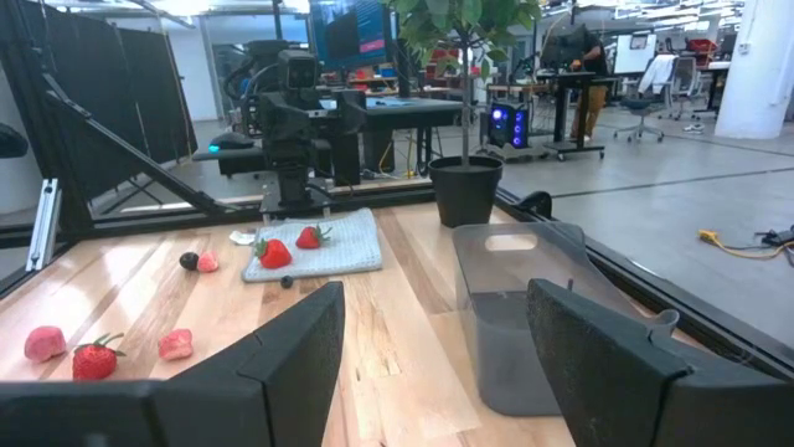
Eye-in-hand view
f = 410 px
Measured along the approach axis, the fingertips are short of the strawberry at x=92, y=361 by 7.2in.
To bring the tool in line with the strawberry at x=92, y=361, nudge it left.
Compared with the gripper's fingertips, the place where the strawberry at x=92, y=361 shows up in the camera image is lower.
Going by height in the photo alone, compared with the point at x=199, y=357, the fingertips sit higher.
